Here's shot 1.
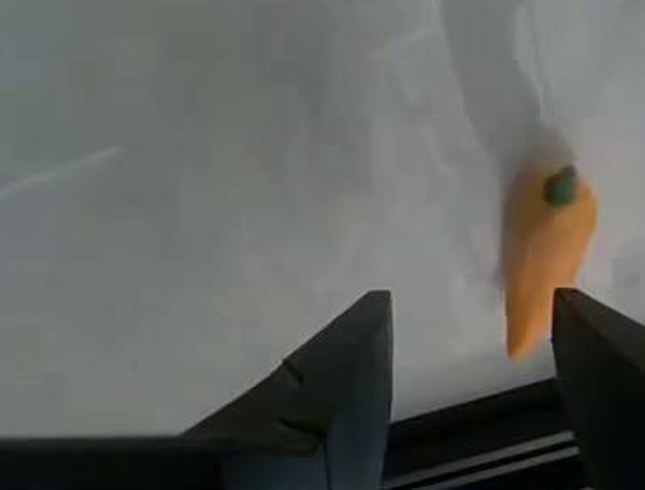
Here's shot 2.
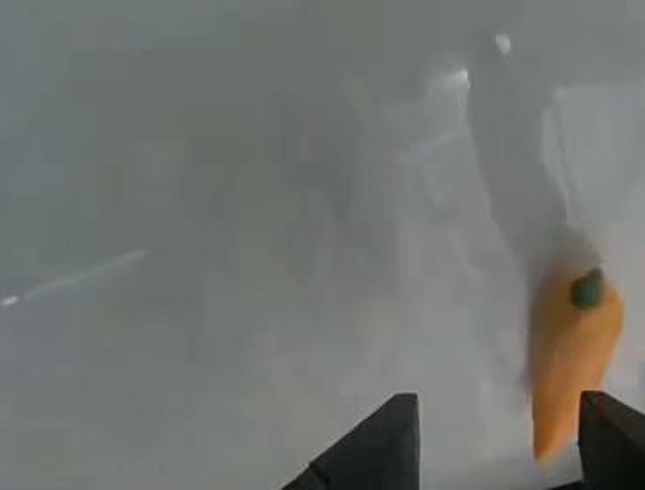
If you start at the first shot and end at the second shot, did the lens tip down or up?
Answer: up
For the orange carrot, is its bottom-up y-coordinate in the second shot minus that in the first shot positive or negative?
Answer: negative
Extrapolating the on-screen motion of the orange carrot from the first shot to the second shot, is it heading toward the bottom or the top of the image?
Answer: the bottom
